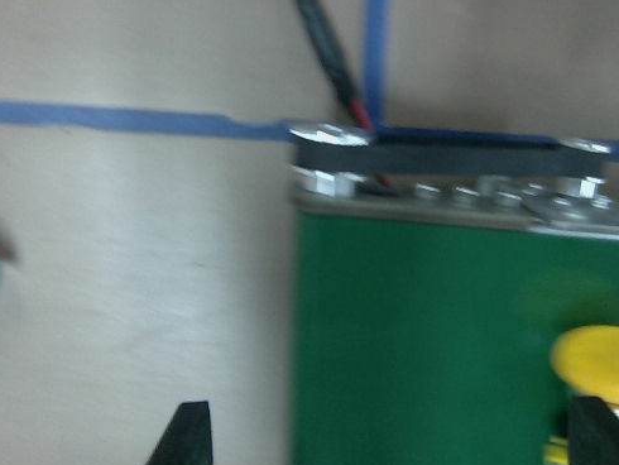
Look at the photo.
(1) Check the distance from my fingertips to the yellow button @ (618, 364). (in cm) Answer in JSON.
Solution: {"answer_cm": 9.8}
